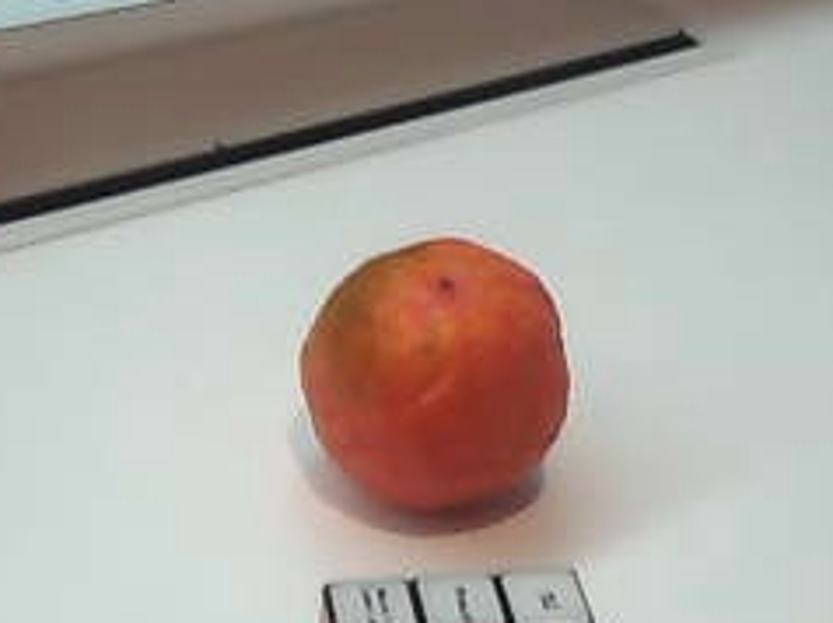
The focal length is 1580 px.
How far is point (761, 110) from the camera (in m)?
0.676
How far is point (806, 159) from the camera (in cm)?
64.4
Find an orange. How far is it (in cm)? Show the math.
Position in the image: (435, 365)
Edge pixels: (400, 248), (472, 501)
Size in the image = sqrt((472 - 400)**2 + (501 - 248)**2) = 263 px
True size ~ 7.0 cm
Distance = focal length * true size / size in the image = 1580 * 7.0 / 263 = 42.1 cm
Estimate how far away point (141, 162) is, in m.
0.584
